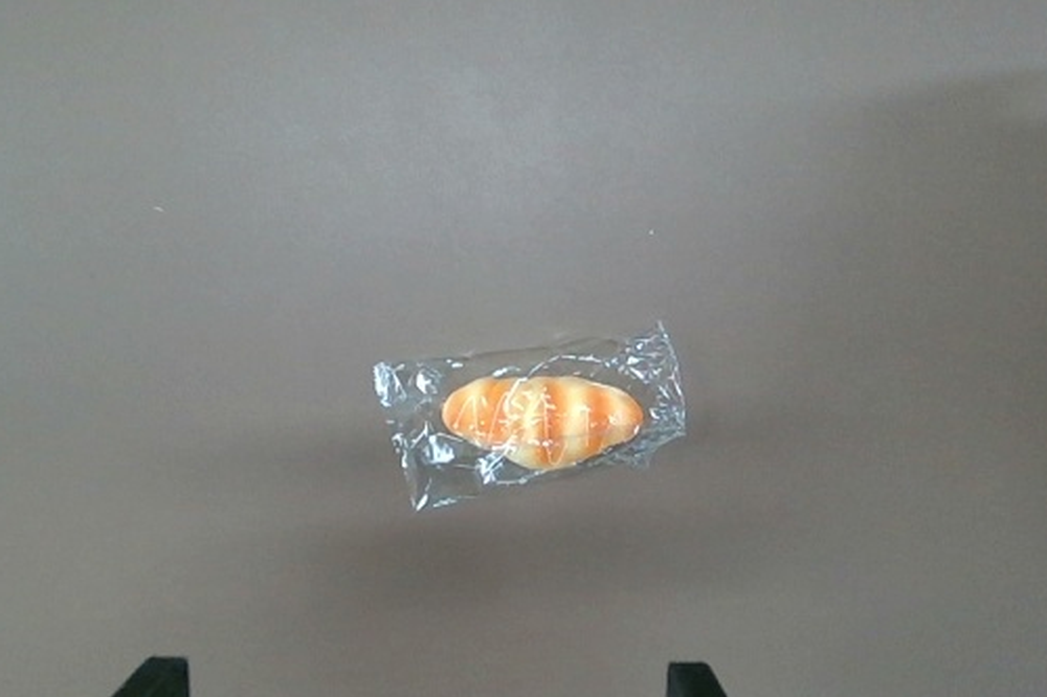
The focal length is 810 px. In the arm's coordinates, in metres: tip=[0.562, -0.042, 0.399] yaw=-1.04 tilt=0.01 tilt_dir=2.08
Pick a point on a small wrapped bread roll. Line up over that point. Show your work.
Small wrapped bread roll: pixel (541, 421)
Where the gripper would land: (468, 353)
Offset right in the picture ≈ 0.048 m
Offset up in the picture ≈ -0.041 m
Picture right, in the arm's axes = (cos(yaw), sin(yaw)) = (cos(-1.04), sin(-1.04)) = (0.506, -0.862)
Picture up, in the arm's axes = (-sin(yaw), cos(yaw)) = (0.862, 0.506)
Move = offset right * picture right + offset up * picture up = 0.048 * (0.506, -0.862) + (-0.041) * (0.862, 0.506) = (-0.011, -0.062) m
New position = tip + move = (0.562, -0.042) + (-0.011, -0.062) = (0.551, -0.104) m
Length of the move = sqrt((-0.011)^2 + (-0.062)^2) = 0.063 m
Lined up before moving (within 0.02 m)? 0.063 >= 0.02, so no
